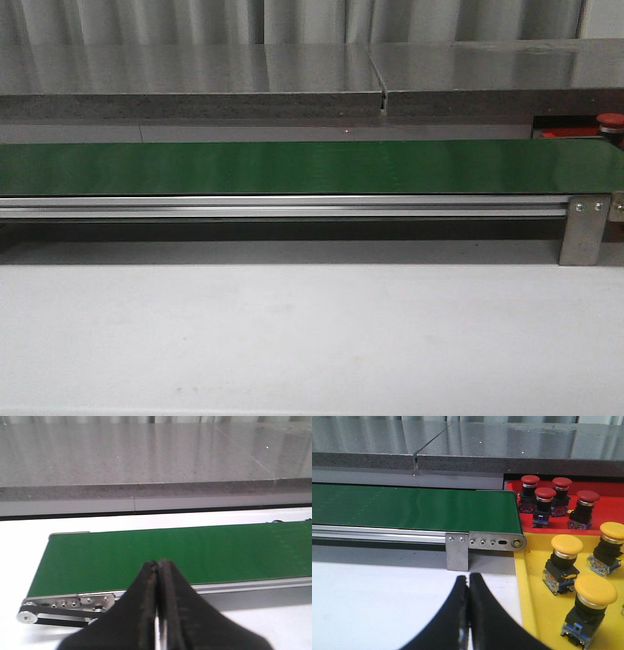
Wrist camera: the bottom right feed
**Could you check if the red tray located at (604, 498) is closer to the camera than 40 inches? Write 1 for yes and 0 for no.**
1

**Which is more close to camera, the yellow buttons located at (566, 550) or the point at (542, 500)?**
For the yellow buttons located at (566, 550) versus the point at (542, 500), closer to the camera is the yellow buttons located at (566, 550).

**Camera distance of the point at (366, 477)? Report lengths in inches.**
The camera is separated from the point at (366, 477) by 25.6 inches.

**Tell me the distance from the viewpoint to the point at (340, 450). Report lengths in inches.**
The point at (340, 450) lies at roughly 24.7 inches from the camera.

